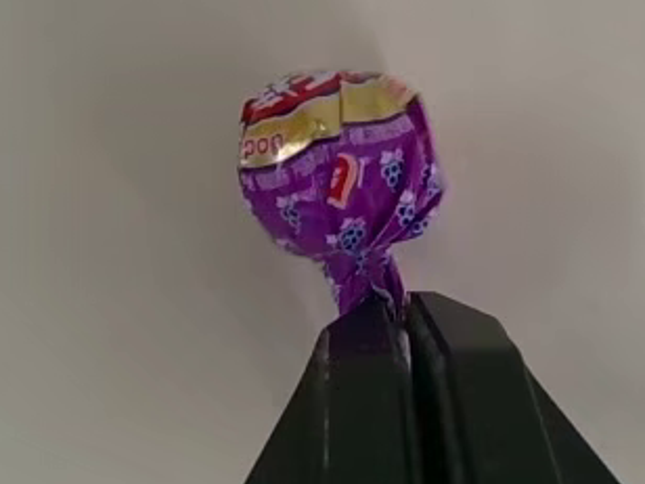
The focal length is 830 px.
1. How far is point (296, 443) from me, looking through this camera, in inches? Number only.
2.8
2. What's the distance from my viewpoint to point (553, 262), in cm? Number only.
11.7
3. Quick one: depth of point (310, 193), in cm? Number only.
9.9
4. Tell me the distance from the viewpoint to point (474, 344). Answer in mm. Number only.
78
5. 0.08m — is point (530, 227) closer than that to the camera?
No
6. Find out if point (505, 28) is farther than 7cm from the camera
Yes
